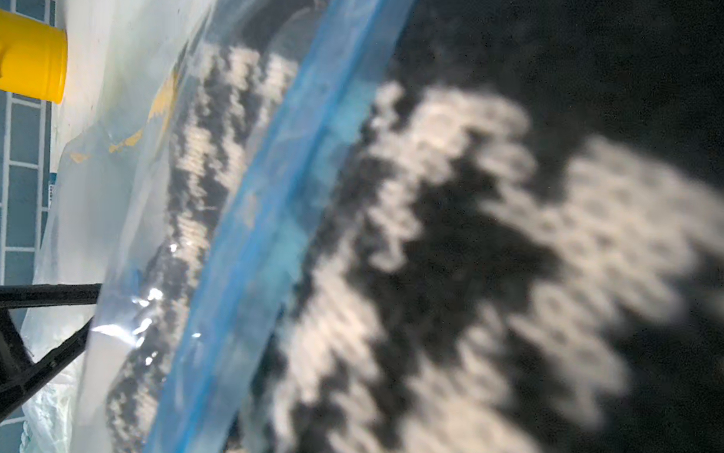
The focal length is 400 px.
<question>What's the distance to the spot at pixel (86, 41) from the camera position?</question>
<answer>Along the camera's viewing axis, the spot at pixel (86, 41) is 449 mm out.</answer>
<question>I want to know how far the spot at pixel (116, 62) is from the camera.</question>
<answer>The photo places the spot at pixel (116, 62) at a depth of 354 mm.</answer>
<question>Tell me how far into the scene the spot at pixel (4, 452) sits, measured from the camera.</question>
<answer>Measured from the camera, the spot at pixel (4, 452) is 597 mm away.</answer>
